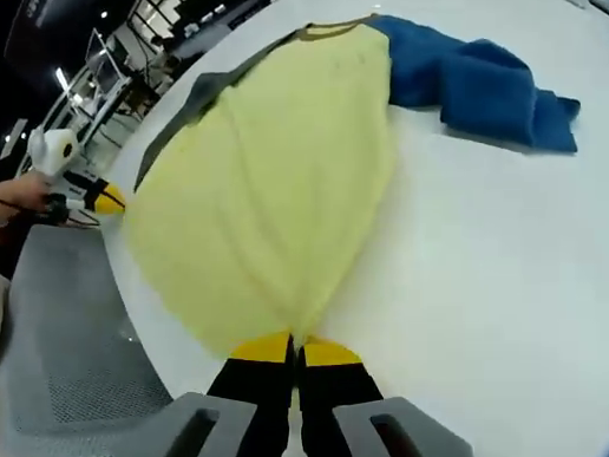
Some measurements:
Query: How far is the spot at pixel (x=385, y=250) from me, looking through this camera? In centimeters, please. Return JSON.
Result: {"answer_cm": 12.9}
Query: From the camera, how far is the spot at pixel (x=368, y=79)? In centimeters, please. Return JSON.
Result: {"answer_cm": 17.7}
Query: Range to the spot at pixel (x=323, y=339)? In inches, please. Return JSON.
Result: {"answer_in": 4.7}
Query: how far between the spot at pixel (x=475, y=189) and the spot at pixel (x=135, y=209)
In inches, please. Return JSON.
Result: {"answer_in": 14.6}
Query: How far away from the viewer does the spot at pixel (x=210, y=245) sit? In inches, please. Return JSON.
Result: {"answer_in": 7.2}
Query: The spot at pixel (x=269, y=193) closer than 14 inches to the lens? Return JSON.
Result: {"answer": true}
